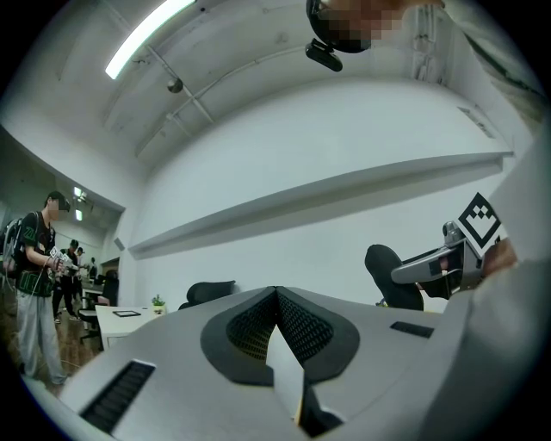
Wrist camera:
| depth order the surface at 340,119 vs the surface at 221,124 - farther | The surface at 221,124 |
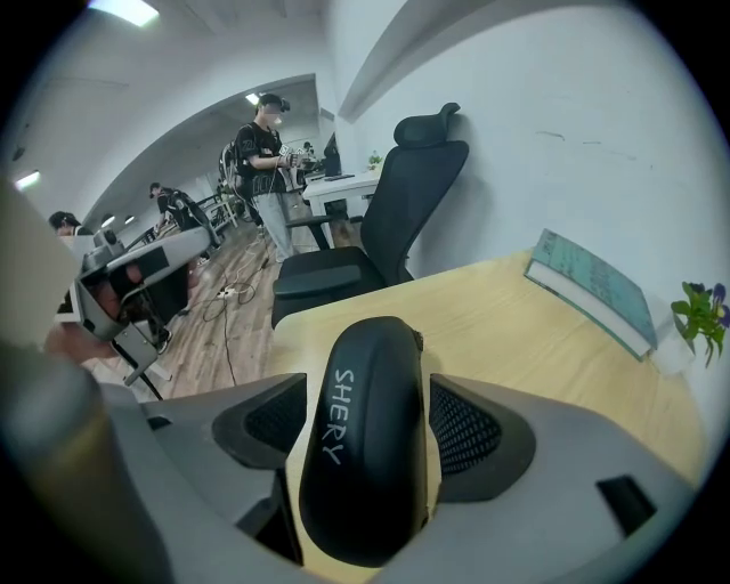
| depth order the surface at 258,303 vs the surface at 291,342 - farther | The surface at 258,303 |
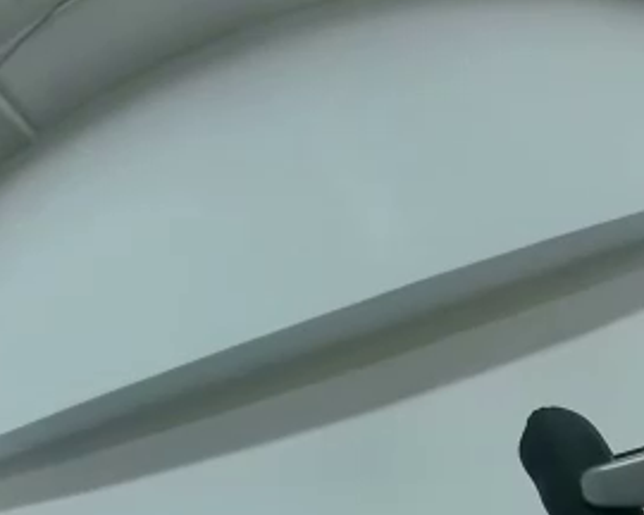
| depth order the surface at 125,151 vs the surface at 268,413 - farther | The surface at 125,151 |
